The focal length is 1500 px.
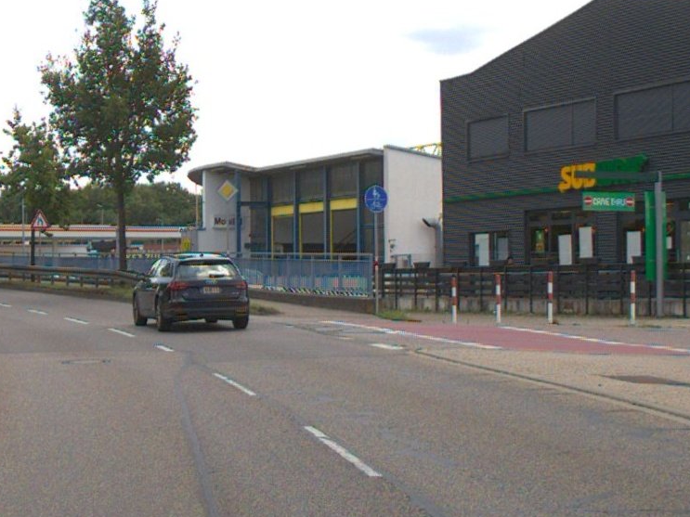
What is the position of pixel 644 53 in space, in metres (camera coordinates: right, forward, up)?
(8.15, 41.91, 5.33)

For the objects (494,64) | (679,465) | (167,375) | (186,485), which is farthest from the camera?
(494,64)

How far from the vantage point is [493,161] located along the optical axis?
48709mm

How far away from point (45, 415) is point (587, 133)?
3146cm

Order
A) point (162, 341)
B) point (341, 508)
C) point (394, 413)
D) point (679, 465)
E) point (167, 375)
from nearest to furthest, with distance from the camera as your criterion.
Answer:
point (341, 508) → point (679, 465) → point (394, 413) → point (167, 375) → point (162, 341)

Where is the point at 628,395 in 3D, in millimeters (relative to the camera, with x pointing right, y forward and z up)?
(2895, 15807, -1349)

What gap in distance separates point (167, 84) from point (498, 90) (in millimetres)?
10672

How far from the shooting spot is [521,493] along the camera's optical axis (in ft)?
32.4

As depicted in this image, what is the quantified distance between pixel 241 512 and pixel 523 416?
567 cm

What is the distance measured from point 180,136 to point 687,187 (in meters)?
16.4

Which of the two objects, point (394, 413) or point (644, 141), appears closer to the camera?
point (394, 413)

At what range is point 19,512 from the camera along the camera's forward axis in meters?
9.19

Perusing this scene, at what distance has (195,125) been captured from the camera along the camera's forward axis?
1936 inches

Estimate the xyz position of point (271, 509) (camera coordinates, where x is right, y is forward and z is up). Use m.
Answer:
(-0.45, 9.31, -1.48)

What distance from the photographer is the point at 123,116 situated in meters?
47.3

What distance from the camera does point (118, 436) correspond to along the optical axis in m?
13.2

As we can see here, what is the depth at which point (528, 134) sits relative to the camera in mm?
47252

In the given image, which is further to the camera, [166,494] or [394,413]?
[394,413]

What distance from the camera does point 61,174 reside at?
200ft

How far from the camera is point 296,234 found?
71.4m

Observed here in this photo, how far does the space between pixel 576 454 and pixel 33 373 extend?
11.0 m

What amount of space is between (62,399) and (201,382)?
2.46 meters

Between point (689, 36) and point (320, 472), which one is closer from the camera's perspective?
point (320, 472)
